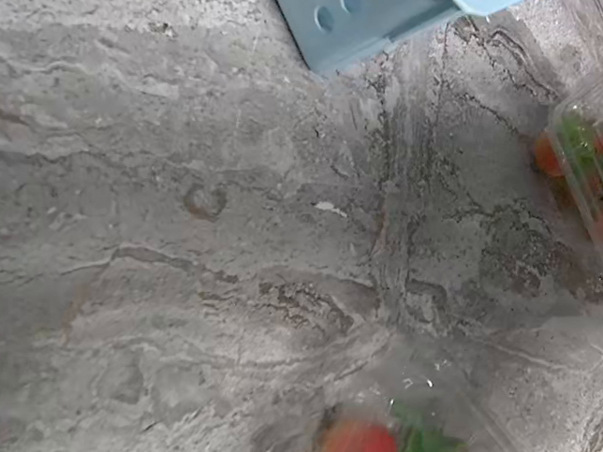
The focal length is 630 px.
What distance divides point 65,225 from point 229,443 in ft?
0.255

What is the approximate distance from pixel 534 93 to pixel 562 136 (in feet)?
0.165

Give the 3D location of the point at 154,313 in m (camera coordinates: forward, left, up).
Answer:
(0.201, 0.041, -0.025)

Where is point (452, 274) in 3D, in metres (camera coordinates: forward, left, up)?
(0.280, -0.070, -0.021)

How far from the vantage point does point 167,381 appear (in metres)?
0.200

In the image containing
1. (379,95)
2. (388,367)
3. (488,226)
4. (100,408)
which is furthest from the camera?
(488,226)

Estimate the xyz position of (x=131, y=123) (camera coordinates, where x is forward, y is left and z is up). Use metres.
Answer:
(0.209, 0.049, 0.029)

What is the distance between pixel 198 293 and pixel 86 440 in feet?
0.162

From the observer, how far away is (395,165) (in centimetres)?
27.1

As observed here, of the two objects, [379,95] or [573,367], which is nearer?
[379,95]

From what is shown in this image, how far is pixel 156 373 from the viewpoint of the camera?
19.9 cm

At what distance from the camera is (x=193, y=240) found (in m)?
0.213

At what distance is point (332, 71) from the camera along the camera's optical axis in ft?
0.816

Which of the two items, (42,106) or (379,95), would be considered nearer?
(42,106)

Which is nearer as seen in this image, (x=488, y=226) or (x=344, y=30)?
(x=344, y=30)

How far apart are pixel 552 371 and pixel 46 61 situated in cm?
25.8

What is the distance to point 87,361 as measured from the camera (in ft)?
0.620

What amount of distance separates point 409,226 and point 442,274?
0.026 m

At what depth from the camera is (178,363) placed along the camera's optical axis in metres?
0.203

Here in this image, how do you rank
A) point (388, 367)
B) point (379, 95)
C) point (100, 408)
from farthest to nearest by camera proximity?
point (379, 95) → point (388, 367) → point (100, 408)

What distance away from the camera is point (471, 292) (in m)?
0.285

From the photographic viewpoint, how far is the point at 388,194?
0.872ft

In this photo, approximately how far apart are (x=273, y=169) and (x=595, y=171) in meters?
0.186
